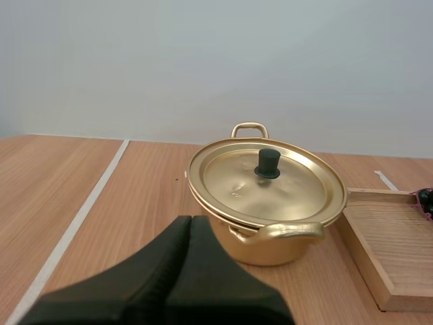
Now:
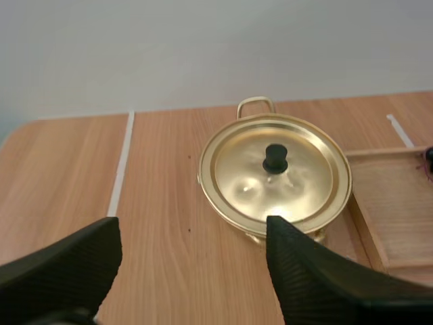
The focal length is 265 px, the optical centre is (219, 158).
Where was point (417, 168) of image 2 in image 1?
[410, 211]
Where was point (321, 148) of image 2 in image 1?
[314, 169]
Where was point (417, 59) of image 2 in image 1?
[396, 124]
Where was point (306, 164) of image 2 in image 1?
[298, 176]
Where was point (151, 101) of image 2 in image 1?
[148, 131]
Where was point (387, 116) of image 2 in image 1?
[375, 171]
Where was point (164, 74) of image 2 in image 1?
[166, 105]
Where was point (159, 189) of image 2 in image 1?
[139, 203]
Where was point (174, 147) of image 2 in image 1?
[163, 171]
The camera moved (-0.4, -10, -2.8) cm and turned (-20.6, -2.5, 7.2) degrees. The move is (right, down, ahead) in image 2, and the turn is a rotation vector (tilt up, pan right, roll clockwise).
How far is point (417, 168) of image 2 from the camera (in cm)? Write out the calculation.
Match in image 1: (410, 211)
Lens distortion: small
Without the rotation = (410, 211) rotated by (20.6, 2.5, -7.2) degrees = (429, 89)
Parallax in y = 89 − 168 = -79 px
Pixels from centre = 89 − 158 = -69 px
Depth = (focal length × move down − pixels from centre × move ahead) / parallax = (265 × (-10) − (-69) × (-2.8)) / (-79) = (-2650 − 193.2) / (-79) = -2843.2 / (-79) = 36.0 cm
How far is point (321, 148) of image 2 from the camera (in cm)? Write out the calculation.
Match in image 1: (314, 169)
Lens distortion: small
Without the rotation = (314, 169) rotated by (20.6, 2.5, -7.2) degrees = (328, 56)
Parallax in y = 56 − 148 = -92 px
Pixels from centre = 56 − 158 = -102 px
Depth = (focal length × move down − pixels from centre × move ahead) / parallax = (265 × (-10) − (-102) × (-2.8)) / (-92) = (-2650 − 285.6) / (-92) = -2935.6 / (-92) = 31.9 cm
